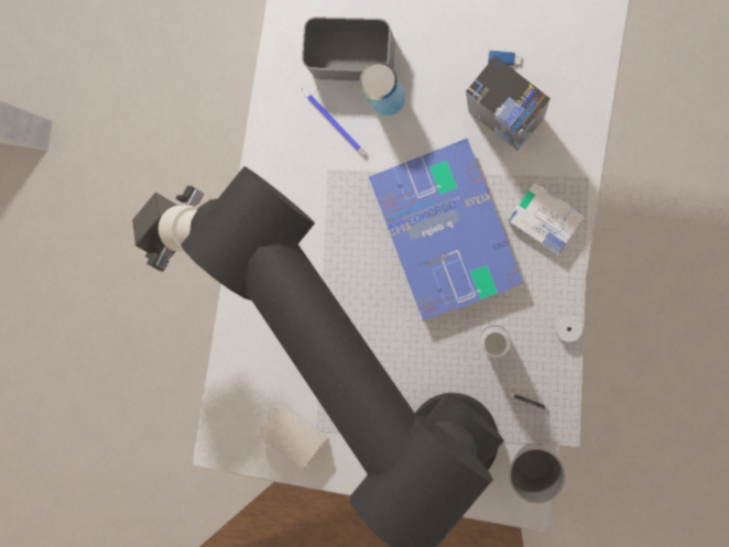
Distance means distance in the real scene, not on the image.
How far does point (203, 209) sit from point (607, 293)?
1.425 m

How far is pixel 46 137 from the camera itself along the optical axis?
8.222 feet

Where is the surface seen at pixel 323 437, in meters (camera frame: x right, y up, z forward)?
(-0.061, -0.243, 1.498)

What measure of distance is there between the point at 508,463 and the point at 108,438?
1.316 metres

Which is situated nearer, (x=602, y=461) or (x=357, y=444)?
(x=357, y=444)

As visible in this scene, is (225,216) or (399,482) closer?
(399,482)

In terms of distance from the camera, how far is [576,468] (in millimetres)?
2348

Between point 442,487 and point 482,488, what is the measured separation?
0.048m

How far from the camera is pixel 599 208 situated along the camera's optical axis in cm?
235.1

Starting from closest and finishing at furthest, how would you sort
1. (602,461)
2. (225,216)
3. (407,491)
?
1. (407,491)
2. (225,216)
3. (602,461)

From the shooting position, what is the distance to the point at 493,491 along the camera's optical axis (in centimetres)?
149.0

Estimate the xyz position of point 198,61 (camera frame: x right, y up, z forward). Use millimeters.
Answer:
(-409, 525, 2479)

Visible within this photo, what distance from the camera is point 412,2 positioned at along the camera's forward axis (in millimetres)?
1518

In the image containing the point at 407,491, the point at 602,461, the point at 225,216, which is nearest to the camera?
the point at 407,491

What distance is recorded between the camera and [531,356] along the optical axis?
1.485 metres

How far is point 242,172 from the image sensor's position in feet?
3.563

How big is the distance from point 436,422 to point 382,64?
0.498 metres

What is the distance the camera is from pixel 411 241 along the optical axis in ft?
4.856

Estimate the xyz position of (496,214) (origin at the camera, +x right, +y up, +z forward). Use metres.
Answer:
(0.192, 0.087, 1.465)

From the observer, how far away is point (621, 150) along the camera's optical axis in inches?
92.42

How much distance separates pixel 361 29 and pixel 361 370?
0.664 metres

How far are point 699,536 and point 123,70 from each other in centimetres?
176.9
